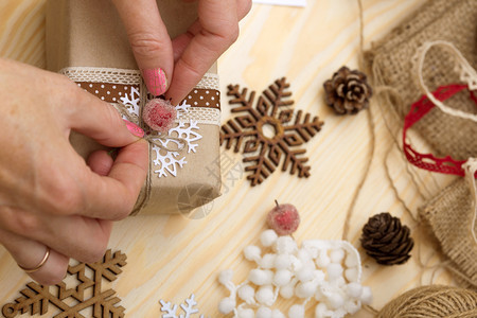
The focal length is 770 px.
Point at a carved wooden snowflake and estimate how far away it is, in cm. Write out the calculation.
Position in the image: (265, 141)
Edge pixels: (237, 85), (300, 177)
Size in pixels = √((300 - 237)² + (177 - 85)²) = 112 px
Physical size ≈ 8.9 cm
Depth = focal length · physical size / size in pixels = 770 · 8.9 / 112 = 61.2 cm
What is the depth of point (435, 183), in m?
0.65
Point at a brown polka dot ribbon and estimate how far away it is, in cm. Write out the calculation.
Position in the image: (126, 89)
Edge pixels: (77, 85), (219, 100)
Size in pixels = √((219 - 77)² + (100 - 85)²) = 143 px
Physical size ≈ 9.3 cm
Depth = focal length · physical size / size in pixels = 770 · 9.3 / 143 = 50.1 cm
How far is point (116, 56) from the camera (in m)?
0.50
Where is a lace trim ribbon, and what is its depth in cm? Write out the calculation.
Position in the image: (138, 90)
Edge pixels: (59, 71), (218, 105)
Size in pixels = √((218 - 59)² + (105 - 71)²) = 163 px
Physical size ≈ 10.6 cm
Depth = focal length · physical size / size in pixels = 770 · 10.6 / 163 = 50.1 cm
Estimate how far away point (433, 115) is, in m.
0.65
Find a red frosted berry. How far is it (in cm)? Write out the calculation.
Position in the image: (159, 115)
Edge pixels: (146, 104), (171, 125)
Size in pixels = √((171 - 146)² + (125 - 104)²) = 33 px
Physical size ≈ 2.1 cm
Depth = focal length · physical size / size in pixels = 770 · 2.1 / 33 = 49.0 cm
